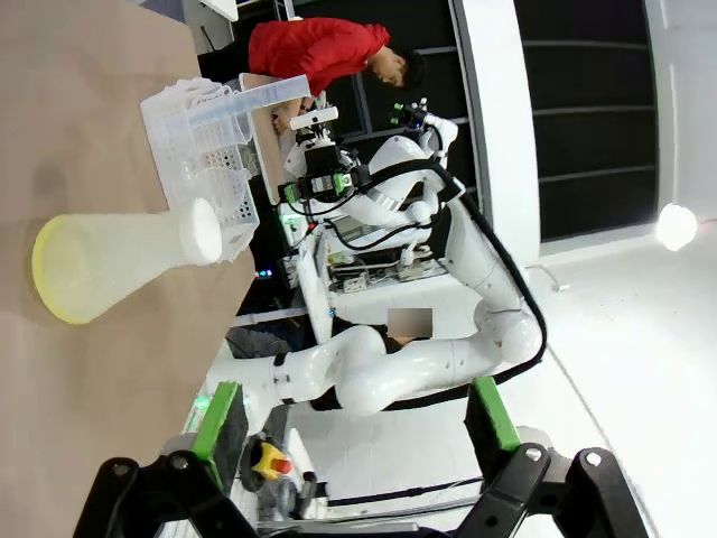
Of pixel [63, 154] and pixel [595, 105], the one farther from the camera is pixel [595, 105].
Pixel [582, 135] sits 4.326 metres from the camera.
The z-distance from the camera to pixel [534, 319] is 0.757 metres.
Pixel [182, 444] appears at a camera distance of 0.101 metres.
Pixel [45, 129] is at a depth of 0.300 metres.
